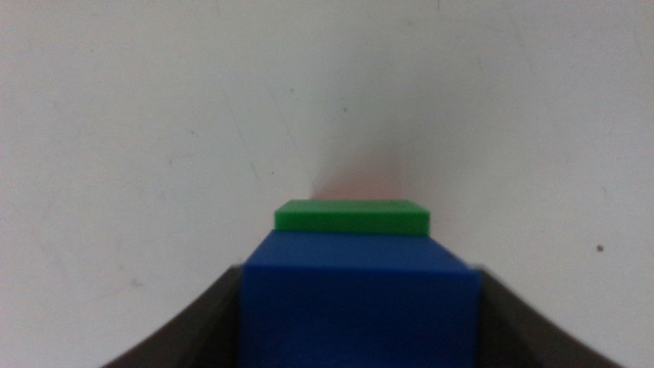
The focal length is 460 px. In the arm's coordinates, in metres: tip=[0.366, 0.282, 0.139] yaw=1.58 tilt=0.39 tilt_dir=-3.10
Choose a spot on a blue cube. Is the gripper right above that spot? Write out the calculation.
Blue cube: pixel (360, 300)
Where the gripper would land: (348, 311)
Error right in the picture ≈ 0.002 m
Error up in the picture ≈ 0.008 m
Picture right, in the arm's axes = (cos(yaw), sin(yaw)) = (cos(1.58), sin(1.58)) = (-0.009, 1.000)
Picture up, in the arm's axes = (-sin(yaw), cos(yaw)) = (-1.000, -0.009)
Move = error right × picture right + error up × picture up = 0.002 × (-0.009, 1.000) + 0.008 × (-1.000, -0.009) = (-0.008, 0.002) m
New position = tip + move = (0.366, 0.282) + (-0.008, 0.002) = (0.358, 0.284) m
Length of the move = √((-0.008)² + 0.002²) = 0.008 m
Lined up (within 0.02 m)? 0.008 < 0.02, so yes
